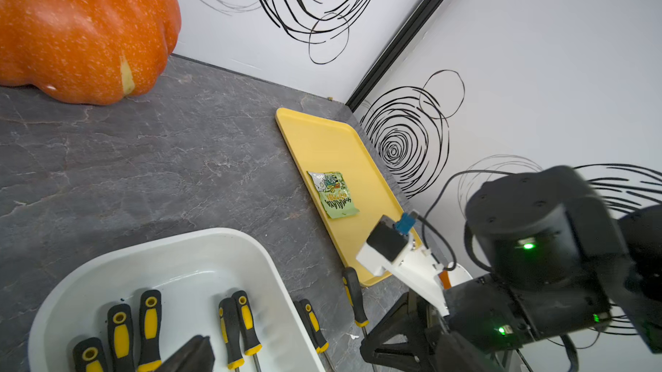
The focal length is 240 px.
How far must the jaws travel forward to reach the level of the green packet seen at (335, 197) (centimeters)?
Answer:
36.9 cm
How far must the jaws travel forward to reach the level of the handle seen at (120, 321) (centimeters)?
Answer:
7.5 cm
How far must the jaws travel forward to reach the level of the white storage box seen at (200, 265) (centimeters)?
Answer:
14.0 cm
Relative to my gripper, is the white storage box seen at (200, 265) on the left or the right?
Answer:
left
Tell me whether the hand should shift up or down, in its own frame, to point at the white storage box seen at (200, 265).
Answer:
down
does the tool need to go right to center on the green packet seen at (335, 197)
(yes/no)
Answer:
yes
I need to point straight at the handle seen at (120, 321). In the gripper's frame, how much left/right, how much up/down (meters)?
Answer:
left by 0.166 m, down by 0.079 m
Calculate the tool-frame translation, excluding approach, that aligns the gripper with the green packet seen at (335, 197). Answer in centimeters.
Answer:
right by 2.2 cm, down by 11.1 cm
